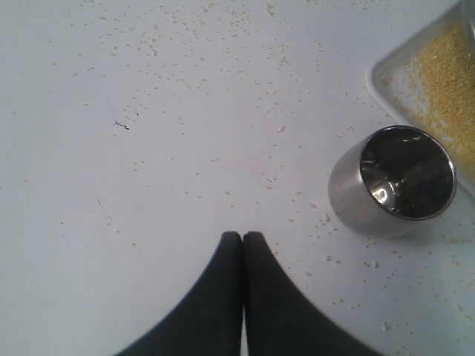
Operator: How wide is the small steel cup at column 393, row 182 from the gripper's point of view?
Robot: 9 cm, roughly.
